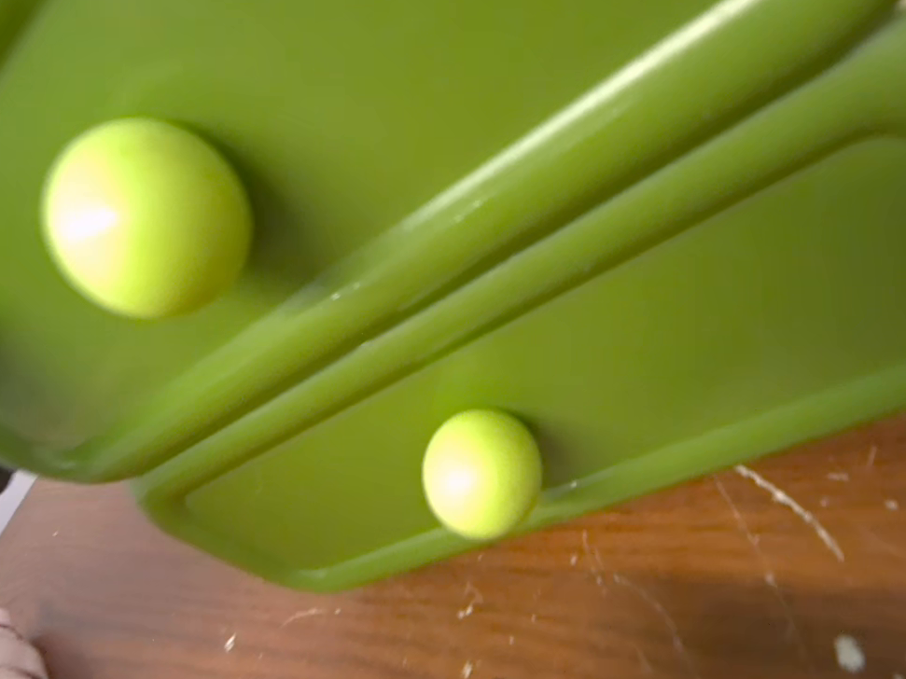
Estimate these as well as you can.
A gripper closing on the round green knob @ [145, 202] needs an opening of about 2.4 centimetres.
